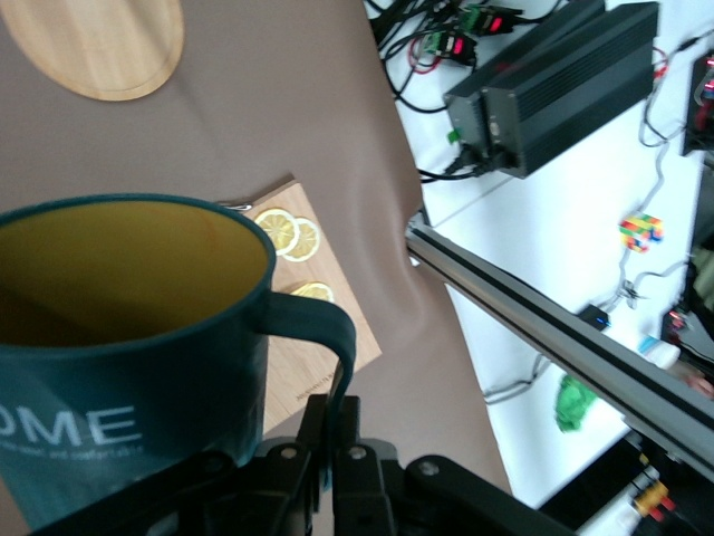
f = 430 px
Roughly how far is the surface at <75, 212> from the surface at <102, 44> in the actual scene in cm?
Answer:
33.6 centimeters or so.
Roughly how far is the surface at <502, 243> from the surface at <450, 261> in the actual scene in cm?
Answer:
25.7 centimeters or so.
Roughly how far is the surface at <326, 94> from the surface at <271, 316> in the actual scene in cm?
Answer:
44.6 centimeters or so.
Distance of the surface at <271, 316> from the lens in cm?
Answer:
The camera is 11.6 centimeters from the surface at <271, 316>.
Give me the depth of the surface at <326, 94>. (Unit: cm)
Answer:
50.3 centimeters or so.
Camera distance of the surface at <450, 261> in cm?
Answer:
Roughly 56.2 centimeters from the viewpoint.
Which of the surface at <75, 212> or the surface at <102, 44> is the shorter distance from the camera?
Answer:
the surface at <75, 212>
